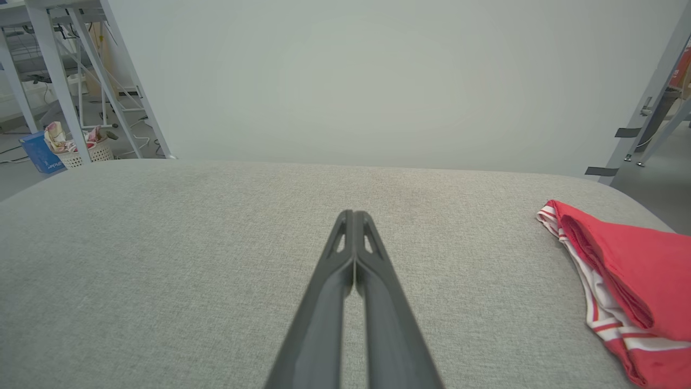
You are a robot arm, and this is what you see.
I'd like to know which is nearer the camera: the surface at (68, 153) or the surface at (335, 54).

the surface at (335, 54)

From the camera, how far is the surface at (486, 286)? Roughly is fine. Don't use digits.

twenty-four centimetres

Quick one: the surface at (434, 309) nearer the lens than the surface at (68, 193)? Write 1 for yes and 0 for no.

1

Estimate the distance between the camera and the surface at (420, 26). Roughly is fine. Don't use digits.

fifty centimetres

